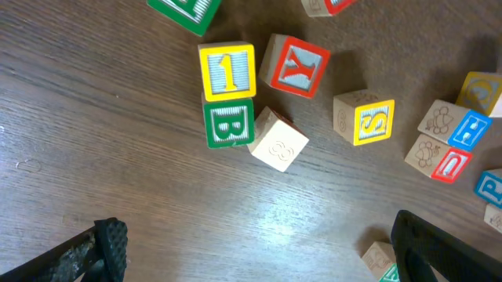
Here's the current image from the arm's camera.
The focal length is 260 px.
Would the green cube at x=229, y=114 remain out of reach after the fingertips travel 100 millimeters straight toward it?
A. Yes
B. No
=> B
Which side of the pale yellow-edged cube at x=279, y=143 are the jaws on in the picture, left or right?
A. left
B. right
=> A
